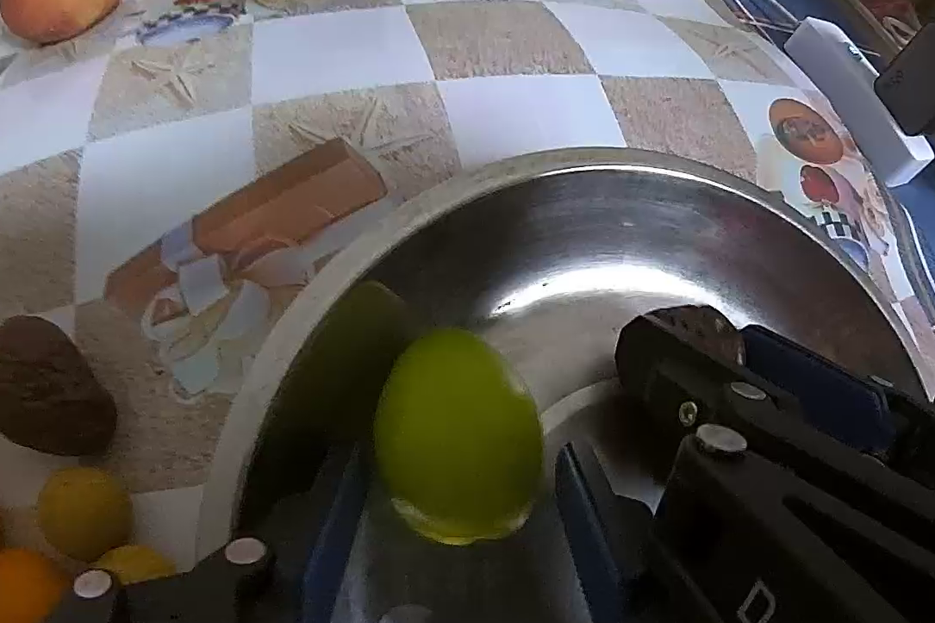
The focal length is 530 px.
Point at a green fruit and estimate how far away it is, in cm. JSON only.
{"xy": [458, 434], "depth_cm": 10.6}
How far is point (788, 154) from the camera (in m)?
0.199
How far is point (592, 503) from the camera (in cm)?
8.8
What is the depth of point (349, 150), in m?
0.165
